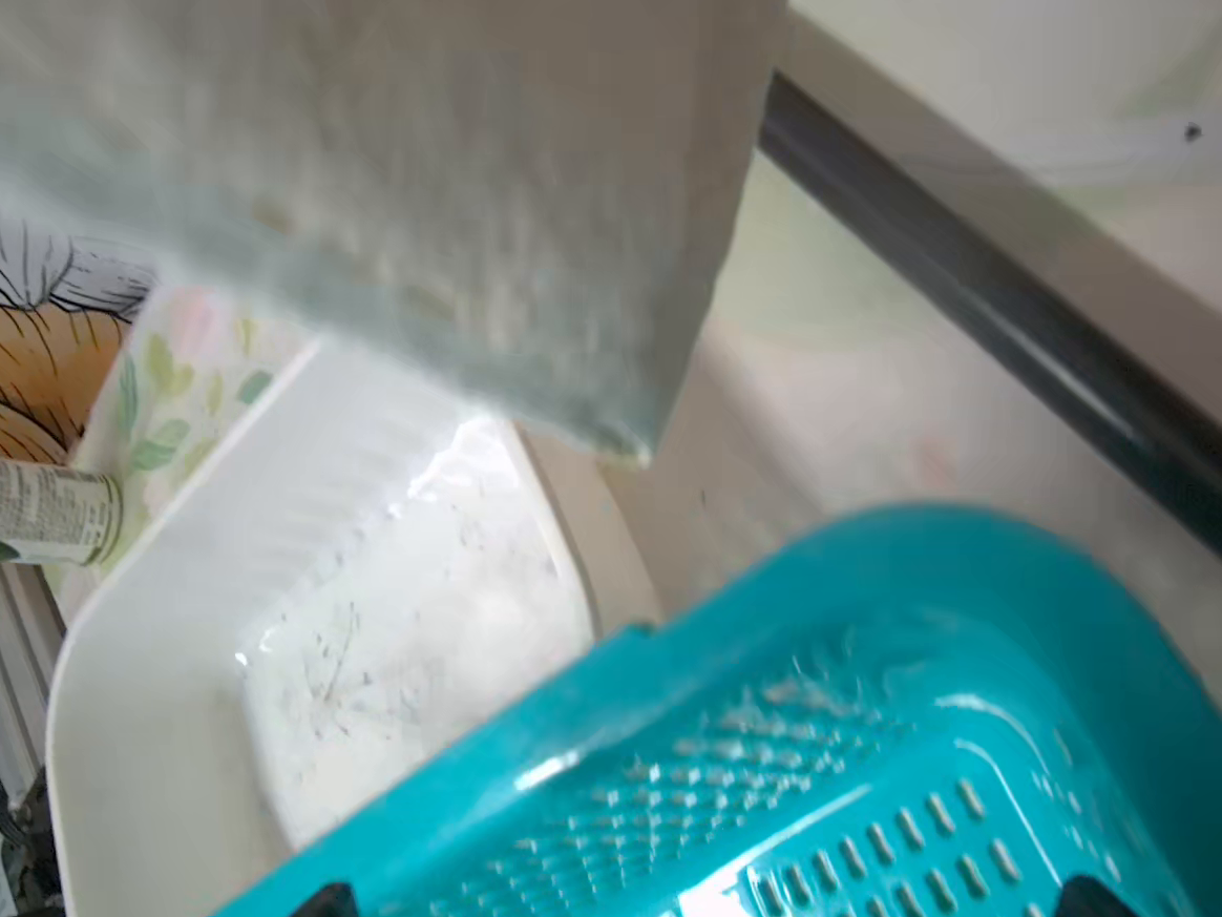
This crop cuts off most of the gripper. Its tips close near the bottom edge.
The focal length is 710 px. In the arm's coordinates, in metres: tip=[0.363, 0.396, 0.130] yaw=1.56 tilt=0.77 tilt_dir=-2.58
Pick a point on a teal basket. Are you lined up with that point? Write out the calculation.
Teal basket: pixel (712, 888)
Spot straight below the gripper: (898, 768)
Error right in the picture ≈ -0.058 m
Error up in the picture ≈ -0.038 m
Picture right, in the arm's axes = (cos(yaw), sin(yaw)) = (cos(1.56), sin(1.56)) = (0.011, 1.000)
Picture up, in the arm's axes = (-sin(yaw), cos(yaw)) = (-1.000, 0.011)
Move = error right × picture right + error up × picture up = -0.058 × (0.011, 1.000) + (-0.038) × (-1.000, 0.011) = (0.037, -0.058) m
Target = tip + move = (0.363, 0.396) + (0.037, -0.058) = (0.400, 0.338) m
Distance to move = √(0.037² + (-0.058)²) = 0.069 m
Lined up (within 0.02 m)? 0.069 ≥ 0.02, so no
